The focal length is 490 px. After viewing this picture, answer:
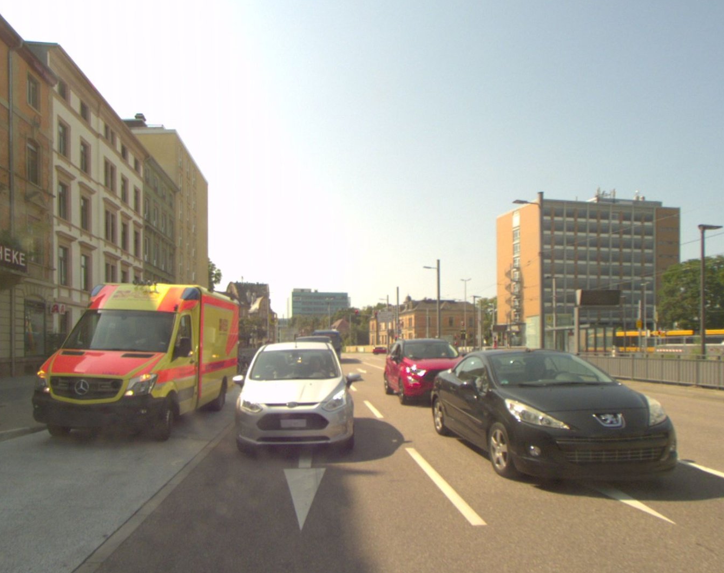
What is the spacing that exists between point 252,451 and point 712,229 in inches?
589

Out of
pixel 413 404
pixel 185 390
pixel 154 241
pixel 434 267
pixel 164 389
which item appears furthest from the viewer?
pixel 434 267

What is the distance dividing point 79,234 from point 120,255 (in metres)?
5.68

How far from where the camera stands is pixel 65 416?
20.7 feet

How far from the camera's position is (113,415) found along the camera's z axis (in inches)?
253

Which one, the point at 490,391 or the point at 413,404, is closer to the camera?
the point at 490,391

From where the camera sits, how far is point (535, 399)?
5.54 meters

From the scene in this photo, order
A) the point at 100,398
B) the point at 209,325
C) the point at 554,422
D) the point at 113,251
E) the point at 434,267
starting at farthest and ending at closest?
the point at 434,267
the point at 113,251
the point at 209,325
the point at 100,398
the point at 554,422

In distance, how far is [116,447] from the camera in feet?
23.7

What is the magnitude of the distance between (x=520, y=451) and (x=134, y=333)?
7.08m

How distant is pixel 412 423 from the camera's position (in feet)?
32.1

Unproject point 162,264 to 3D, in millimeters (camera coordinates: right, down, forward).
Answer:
(-18090, -1964, 42662)

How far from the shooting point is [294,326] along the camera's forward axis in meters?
72.5

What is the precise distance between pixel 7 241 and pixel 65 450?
1671 centimetres

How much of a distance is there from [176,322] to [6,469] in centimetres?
337

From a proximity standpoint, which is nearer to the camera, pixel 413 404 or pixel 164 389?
pixel 164 389

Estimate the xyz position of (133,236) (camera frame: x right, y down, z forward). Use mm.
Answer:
(-17349, -3653, 35885)

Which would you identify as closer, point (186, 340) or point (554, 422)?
point (554, 422)

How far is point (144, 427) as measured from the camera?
669cm

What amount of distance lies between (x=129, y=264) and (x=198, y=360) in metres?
29.0

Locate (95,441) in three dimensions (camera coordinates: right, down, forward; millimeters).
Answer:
(-4489, 2572, 7510)

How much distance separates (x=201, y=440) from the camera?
823 cm

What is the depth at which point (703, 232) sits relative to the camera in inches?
611
